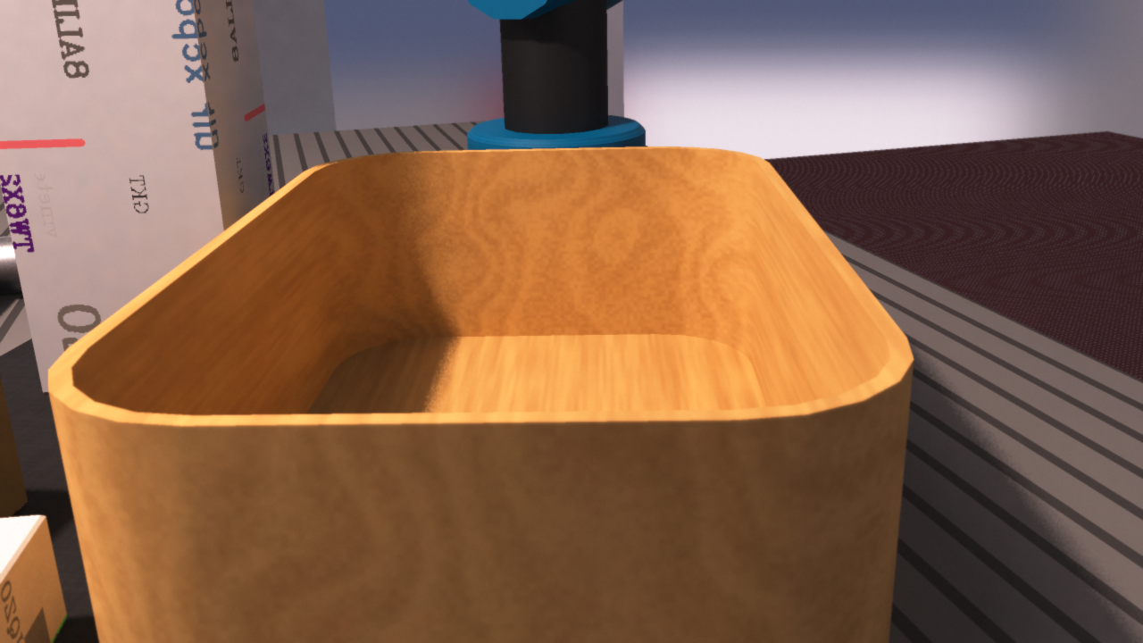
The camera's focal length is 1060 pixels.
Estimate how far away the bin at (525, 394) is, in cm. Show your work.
Actual size ≈ 14.6 cm
Edges: (49, 394), (910, 394)
Size in the image = 910 − 49 = 861 px
Distance = focal length × actual size ÷ size in the image = 1060 × 14.6 ÷ 861 = 18.0 cm
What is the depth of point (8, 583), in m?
0.22
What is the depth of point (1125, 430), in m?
0.33
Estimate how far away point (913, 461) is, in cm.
31.2
